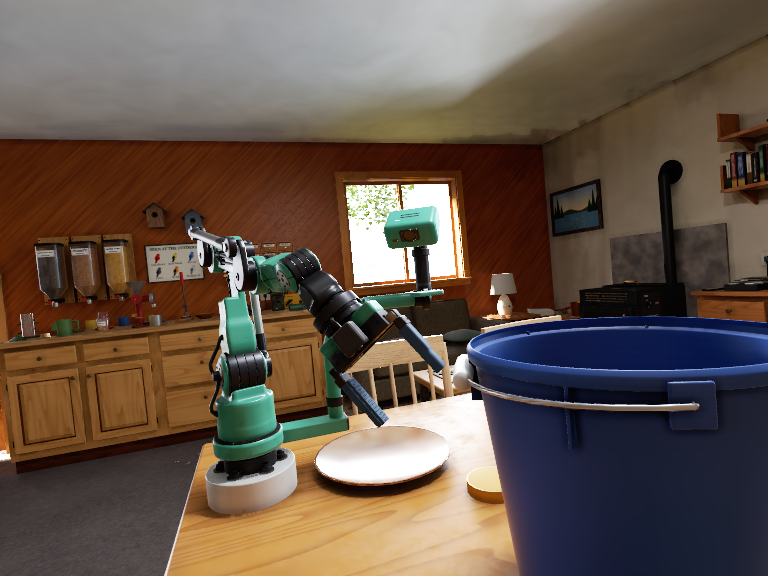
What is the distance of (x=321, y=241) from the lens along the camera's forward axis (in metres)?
3.937

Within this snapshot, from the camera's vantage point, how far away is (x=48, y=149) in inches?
129.49

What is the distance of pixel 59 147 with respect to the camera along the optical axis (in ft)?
10.863

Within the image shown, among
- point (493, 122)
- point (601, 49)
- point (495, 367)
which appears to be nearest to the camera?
point (495, 367)

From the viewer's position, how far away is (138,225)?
347.8cm

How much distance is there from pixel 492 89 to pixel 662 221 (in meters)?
1.678

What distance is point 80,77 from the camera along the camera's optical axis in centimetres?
242.6

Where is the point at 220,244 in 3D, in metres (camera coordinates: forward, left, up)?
(0.542, 0.210, 0.056)

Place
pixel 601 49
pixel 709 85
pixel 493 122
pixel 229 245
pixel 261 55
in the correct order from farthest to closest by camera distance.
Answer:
pixel 493 122 > pixel 709 85 > pixel 601 49 > pixel 261 55 > pixel 229 245

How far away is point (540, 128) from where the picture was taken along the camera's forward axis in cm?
411.0

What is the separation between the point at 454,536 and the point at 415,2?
7.366 ft

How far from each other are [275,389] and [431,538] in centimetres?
285.9

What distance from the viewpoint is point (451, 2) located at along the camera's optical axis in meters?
2.046

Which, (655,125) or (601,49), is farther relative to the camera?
(655,125)

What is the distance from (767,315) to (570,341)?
269.7 cm

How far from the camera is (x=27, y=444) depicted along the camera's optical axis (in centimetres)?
275.0

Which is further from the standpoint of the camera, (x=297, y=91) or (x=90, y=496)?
(x=297, y=91)

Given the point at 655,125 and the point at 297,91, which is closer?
the point at 297,91

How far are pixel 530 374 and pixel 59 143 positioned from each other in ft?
13.708

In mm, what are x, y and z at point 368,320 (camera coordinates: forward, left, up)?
(443, 16, -34)

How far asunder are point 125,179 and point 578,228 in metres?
4.172

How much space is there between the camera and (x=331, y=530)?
578mm

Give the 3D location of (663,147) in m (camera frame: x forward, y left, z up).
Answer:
(3.354, -2.221, 1.117)
